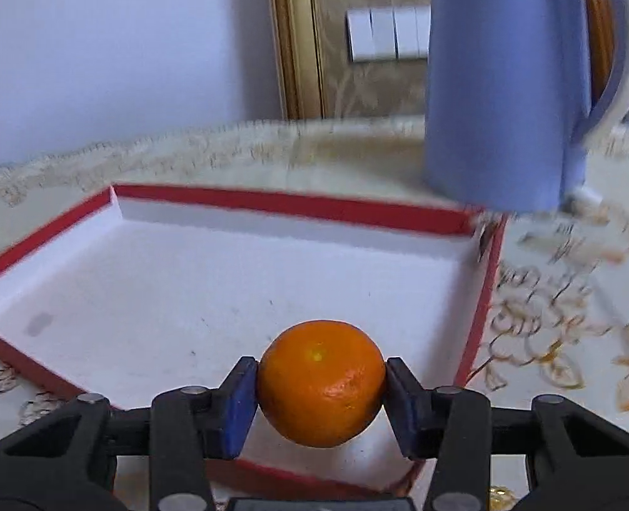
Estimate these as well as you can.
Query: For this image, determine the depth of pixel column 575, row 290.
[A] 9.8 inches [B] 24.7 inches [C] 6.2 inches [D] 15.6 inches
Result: A
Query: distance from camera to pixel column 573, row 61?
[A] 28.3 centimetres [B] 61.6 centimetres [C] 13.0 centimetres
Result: A
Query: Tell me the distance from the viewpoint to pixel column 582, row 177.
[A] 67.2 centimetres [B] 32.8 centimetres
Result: B
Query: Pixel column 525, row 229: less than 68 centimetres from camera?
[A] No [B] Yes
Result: B
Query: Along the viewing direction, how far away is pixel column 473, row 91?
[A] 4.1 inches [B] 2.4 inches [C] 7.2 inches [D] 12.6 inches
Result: D
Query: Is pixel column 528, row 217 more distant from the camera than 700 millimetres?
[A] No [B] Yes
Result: A
